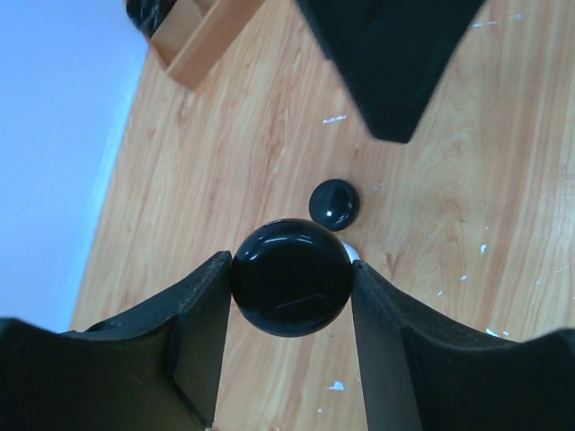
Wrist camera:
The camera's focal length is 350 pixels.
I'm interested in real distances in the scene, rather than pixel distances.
The direct distance between point x=227, y=391 and point x=322, y=263 works out to 29.9 cm.
The camera is separated from point x=389, y=240 by 30.1 cm.
The distance from the camera to point x=53, y=100 is 53.3 cm.
